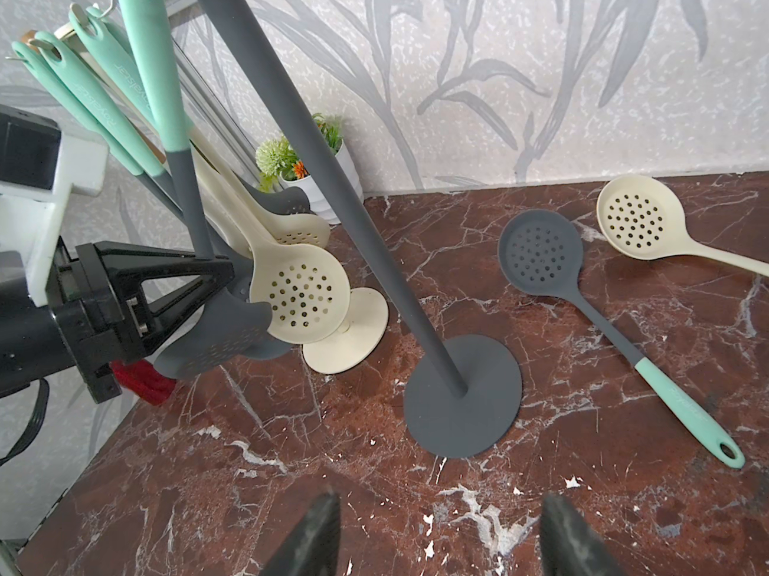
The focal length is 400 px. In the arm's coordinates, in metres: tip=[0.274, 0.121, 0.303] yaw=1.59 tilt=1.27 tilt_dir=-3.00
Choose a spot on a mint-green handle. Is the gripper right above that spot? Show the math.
Mint-green handle: at (691, 415)
Spot straight below the gripper: below the picture
Gap right in the picture ≈ 0.124 m
Gap up in the picture ≈ 0.138 m
Picture right, in the arm's axes = (cos(yaw), sin(yaw)) = (cos(1.59), sin(1.59)) = (-0.019, 1.000)
Picture up, in the arm's axes = (-sin(yaw), cos(yaw)) = (-1.000, -0.019)
Move = gap right · picture right + gap up · picture up = 0.124 · (-0.019, 1.000) + 0.138 · (-1.000, -0.019) = (-0.140, 0.121) m
New position = tip + move = (0.274, 0.121) + (-0.140, 0.121) = (0.134, 0.242) m
Distance to move = √((-0.140)² + 0.121²) = 0.185 m
Lined up (within 0.02 m)? 0.185 ≥ 0.02, so no
